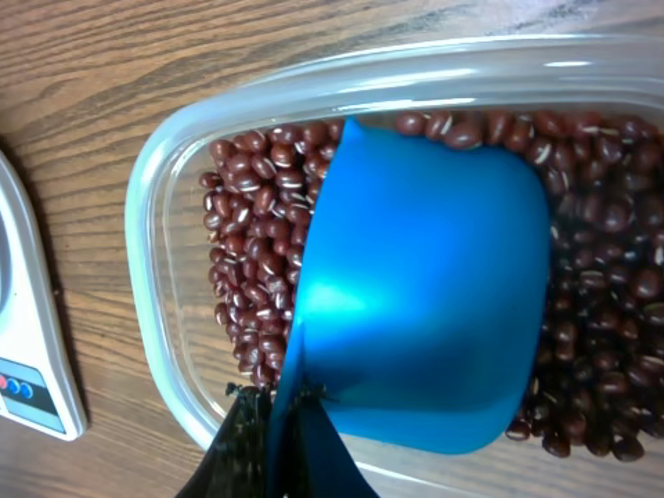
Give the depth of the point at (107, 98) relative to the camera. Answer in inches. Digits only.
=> 8.4
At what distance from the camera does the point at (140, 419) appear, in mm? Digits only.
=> 272
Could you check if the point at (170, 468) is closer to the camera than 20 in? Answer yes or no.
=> Yes.
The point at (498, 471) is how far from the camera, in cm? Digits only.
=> 19.1
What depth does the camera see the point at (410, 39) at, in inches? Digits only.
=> 6.2
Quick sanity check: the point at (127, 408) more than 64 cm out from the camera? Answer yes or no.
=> No.
